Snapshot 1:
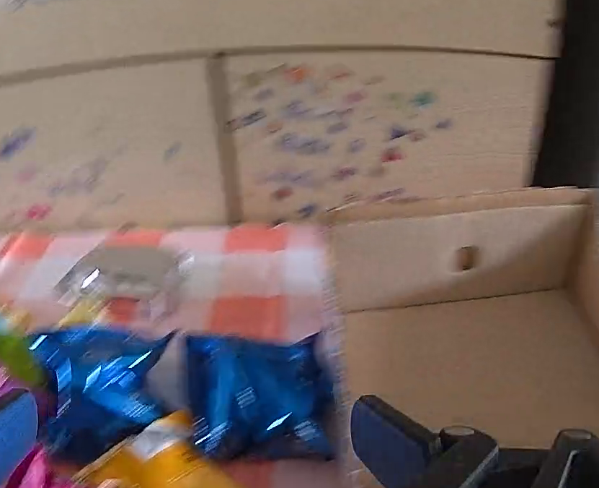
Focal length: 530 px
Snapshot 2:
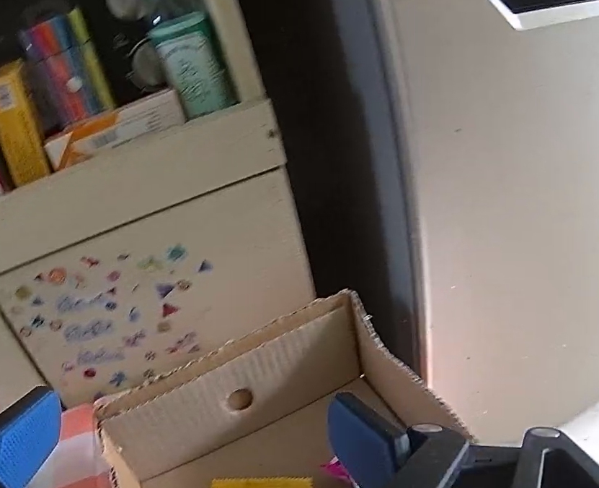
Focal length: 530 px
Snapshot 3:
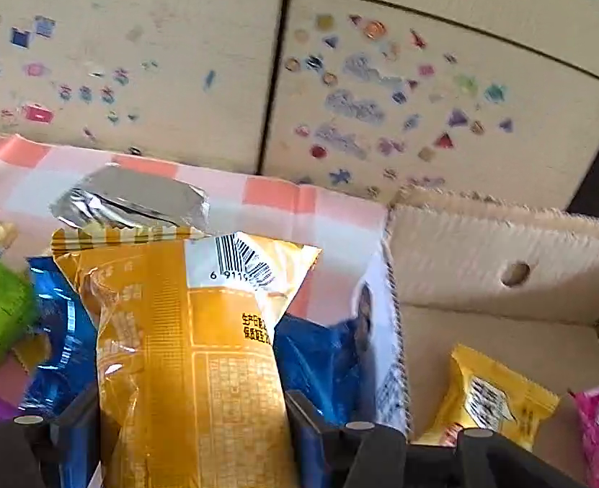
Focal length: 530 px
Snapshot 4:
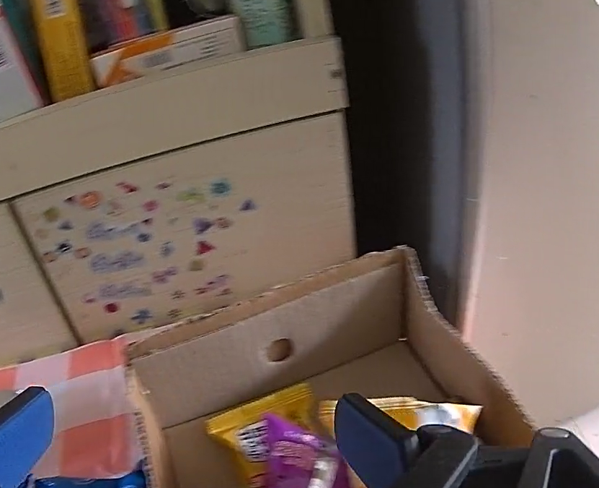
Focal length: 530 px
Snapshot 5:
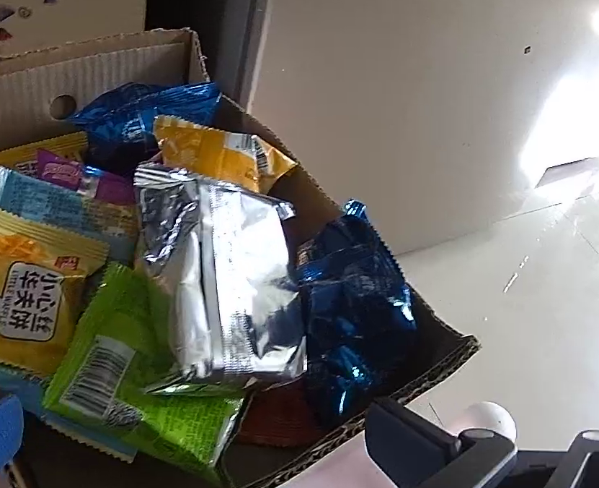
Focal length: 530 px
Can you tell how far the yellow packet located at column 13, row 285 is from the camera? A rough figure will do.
It's roughly 198 mm from the lens.
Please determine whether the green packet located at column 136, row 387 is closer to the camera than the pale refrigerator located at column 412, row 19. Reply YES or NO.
YES
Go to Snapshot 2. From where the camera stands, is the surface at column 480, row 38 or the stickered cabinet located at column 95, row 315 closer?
The surface at column 480, row 38 is closest.
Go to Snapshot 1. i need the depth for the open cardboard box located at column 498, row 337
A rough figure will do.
About 335 mm from the camera.
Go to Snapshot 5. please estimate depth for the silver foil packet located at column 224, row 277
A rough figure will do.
The camera is 199 mm from the silver foil packet located at column 224, row 277.
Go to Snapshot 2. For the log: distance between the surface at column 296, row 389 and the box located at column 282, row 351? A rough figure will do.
~37 mm
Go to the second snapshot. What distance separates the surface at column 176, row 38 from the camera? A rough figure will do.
I'd say 399 mm.
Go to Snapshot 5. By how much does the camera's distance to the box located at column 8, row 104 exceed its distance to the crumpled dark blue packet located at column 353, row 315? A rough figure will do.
Roughly 90 mm farther from the camera.
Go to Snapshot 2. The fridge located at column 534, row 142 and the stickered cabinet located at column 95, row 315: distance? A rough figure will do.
About 388 mm apart.
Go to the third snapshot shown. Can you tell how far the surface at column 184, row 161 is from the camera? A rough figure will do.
Close to 430 mm.
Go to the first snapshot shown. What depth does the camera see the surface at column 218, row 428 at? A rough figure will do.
Roughly 259 mm from the viewpoint.
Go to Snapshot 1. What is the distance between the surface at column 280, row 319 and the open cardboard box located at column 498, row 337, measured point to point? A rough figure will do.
About 152 mm.
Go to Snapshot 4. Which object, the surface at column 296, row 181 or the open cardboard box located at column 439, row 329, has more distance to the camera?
The surface at column 296, row 181 is farther.
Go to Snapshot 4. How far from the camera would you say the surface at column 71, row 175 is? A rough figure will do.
I'd say 371 mm.
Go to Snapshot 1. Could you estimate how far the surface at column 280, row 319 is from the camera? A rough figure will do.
373 mm, roughly.
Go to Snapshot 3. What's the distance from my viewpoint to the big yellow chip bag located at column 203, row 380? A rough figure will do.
Approximately 111 mm.
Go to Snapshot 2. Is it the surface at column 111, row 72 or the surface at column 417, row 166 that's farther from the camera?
My answer is the surface at column 111, row 72.
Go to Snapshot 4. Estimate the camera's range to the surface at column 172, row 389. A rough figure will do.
325 mm from the camera.
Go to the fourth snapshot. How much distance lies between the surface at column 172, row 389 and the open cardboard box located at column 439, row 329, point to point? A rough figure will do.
It comes to 174 mm.
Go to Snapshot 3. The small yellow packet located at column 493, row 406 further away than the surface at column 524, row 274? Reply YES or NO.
NO
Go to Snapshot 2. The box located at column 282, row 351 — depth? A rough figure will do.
It's about 362 mm away.
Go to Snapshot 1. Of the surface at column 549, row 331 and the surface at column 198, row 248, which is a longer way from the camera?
I think the surface at column 198, row 248.
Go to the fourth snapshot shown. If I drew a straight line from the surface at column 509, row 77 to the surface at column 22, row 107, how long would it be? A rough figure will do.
~336 mm
